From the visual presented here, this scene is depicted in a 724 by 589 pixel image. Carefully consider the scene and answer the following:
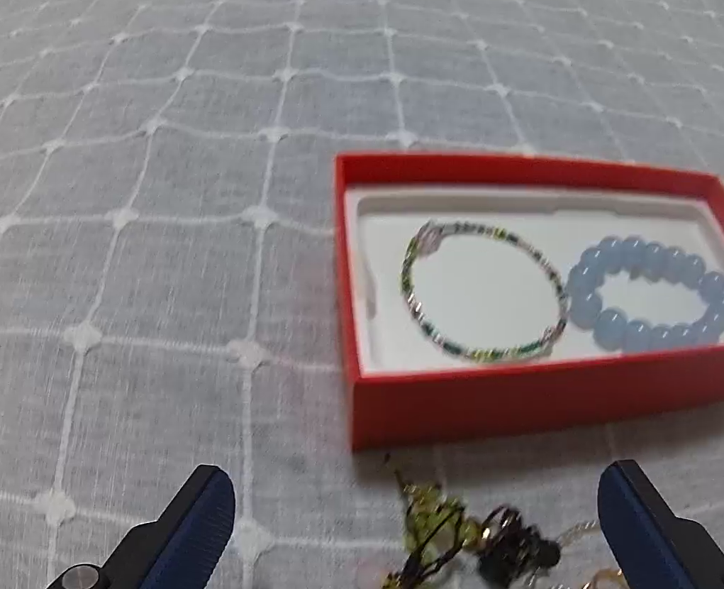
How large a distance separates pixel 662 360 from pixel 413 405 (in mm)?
84

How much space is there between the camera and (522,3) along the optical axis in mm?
397

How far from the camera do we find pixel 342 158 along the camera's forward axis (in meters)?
0.185

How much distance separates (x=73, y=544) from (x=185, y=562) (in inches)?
3.88

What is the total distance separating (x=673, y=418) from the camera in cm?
18.5

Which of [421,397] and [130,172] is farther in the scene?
[130,172]

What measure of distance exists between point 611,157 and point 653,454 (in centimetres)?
18.6

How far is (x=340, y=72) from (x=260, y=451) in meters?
0.242

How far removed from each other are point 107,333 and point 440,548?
15.5 cm

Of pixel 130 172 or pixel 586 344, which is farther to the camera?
pixel 130 172

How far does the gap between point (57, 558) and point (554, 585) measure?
0.180 metres

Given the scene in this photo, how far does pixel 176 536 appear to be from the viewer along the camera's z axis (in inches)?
3.42

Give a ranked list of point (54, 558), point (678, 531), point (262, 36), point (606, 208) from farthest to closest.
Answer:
point (262, 36) > point (606, 208) > point (54, 558) > point (678, 531)

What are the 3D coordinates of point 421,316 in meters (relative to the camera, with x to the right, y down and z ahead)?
(0.020, 0.007, 0.169)

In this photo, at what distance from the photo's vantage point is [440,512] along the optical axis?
162 mm

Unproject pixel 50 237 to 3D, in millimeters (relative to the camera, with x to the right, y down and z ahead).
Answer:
(-157, -30, 219)

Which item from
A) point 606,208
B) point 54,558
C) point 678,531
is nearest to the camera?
point 678,531

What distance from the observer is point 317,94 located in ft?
0.955

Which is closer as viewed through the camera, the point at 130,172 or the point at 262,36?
the point at 130,172

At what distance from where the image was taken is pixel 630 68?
1.147ft

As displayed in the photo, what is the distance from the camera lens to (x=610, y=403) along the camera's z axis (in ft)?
0.551

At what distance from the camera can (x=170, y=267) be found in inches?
8.43

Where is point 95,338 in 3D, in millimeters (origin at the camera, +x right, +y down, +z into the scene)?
(-112, 17, 191)
